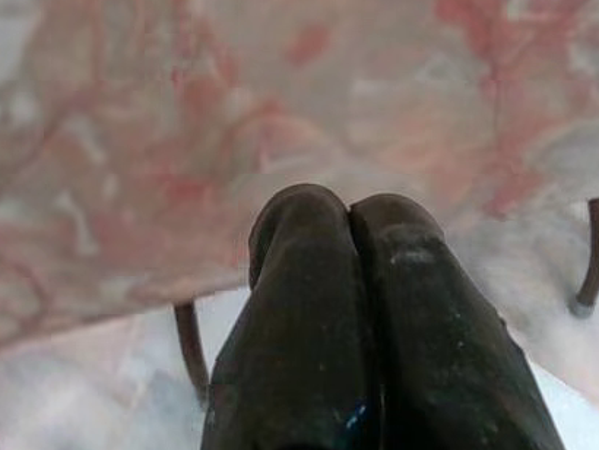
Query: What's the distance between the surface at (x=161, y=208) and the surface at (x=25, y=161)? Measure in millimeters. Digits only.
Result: 70
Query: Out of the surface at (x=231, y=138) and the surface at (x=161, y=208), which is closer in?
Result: surface at (x=231, y=138)
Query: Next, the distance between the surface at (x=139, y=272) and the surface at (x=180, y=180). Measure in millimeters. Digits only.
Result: 100
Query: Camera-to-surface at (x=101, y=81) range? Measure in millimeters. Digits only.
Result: 222
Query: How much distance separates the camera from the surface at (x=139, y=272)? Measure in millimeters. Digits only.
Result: 360
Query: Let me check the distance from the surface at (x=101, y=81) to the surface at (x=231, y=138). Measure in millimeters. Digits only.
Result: 60
